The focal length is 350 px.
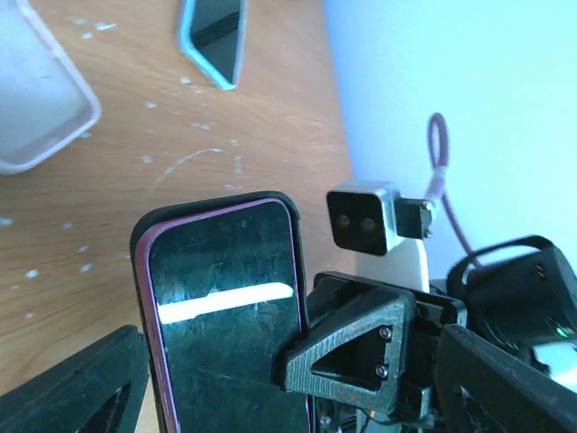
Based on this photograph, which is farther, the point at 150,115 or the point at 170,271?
the point at 150,115

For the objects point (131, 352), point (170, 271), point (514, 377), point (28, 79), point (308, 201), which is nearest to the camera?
point (514, 377)

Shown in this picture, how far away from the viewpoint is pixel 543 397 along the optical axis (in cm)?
5.7

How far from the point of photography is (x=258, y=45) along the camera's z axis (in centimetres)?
45.1

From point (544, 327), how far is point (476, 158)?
0.537 m

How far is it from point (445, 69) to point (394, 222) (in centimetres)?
62.0

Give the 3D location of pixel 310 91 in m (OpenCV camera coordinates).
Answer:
(0.042, -0.213, 0.595)

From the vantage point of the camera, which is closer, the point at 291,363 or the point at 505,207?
the point at 291,363

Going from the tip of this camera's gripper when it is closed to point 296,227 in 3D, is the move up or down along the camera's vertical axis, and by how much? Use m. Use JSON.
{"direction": "up", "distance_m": 0.030}

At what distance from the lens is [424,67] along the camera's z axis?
0.708 meters

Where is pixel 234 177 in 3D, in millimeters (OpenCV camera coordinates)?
(-52, -41, 361)

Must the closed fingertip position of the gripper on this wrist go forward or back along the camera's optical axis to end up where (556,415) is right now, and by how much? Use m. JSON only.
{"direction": "back", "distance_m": 0.042}

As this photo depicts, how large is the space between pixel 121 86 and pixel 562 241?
729 millimetres

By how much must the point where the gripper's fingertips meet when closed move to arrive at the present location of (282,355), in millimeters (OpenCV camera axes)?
(-3, 28, 65)

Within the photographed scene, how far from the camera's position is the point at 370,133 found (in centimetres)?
76.1

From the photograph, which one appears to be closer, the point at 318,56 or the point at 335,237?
the point at 335,237

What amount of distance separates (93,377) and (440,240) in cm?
73.7

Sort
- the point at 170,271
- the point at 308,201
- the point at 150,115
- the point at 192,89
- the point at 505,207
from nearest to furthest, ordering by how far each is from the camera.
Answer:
1. the point at 170,271
2. the point at 150,115
3. the point at 192,89
4. the point at 308,201
5. the point at 505,207

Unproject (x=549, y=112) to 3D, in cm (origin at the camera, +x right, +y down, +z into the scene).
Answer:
(46.9, -18.7, 62.0)

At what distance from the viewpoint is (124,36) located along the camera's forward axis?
0.262 m

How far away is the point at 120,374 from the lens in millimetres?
81

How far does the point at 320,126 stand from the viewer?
2.013 feet

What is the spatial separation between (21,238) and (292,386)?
0.514 ft

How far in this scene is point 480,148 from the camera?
2.205 ft

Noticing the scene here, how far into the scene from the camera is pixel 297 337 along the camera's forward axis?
0.165m

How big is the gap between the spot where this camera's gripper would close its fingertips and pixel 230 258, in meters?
0.050

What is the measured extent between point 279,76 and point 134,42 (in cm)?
25.5
